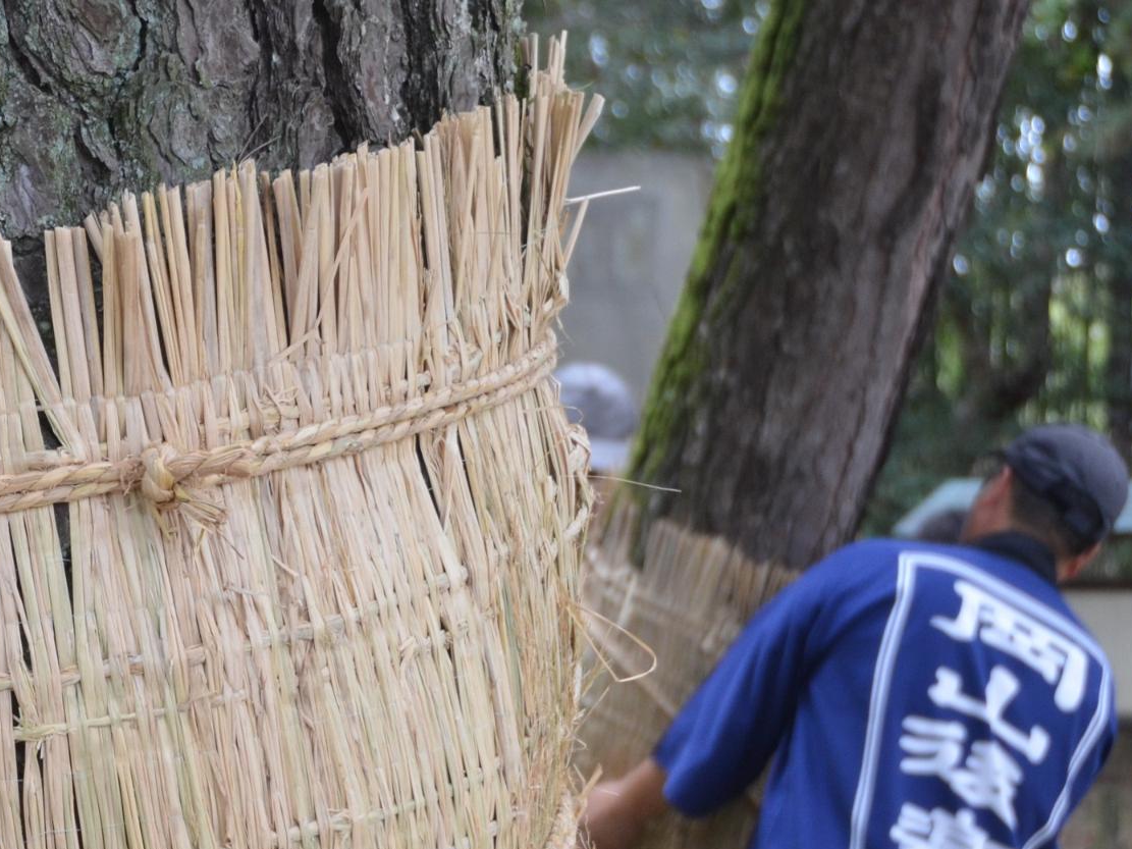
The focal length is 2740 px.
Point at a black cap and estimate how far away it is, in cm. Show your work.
Position in the image: (1071, 475)
Opposite edges: (1022, 432), (1116, 516)
Apparent size = √((1116 - 1022)² + (516 - 432)²) = 126 px
True size ≈ 18.1 cm
Depth = focal length · true size / apparent size = 2740 · 18.1 / 126 = 393.6 cm
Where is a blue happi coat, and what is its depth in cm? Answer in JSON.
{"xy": [896, 793], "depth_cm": 378.3}
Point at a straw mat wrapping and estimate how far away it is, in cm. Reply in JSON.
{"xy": [657, 673], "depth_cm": 405.2}
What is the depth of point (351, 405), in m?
2.333
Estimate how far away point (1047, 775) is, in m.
3.807
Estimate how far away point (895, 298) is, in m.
4.127
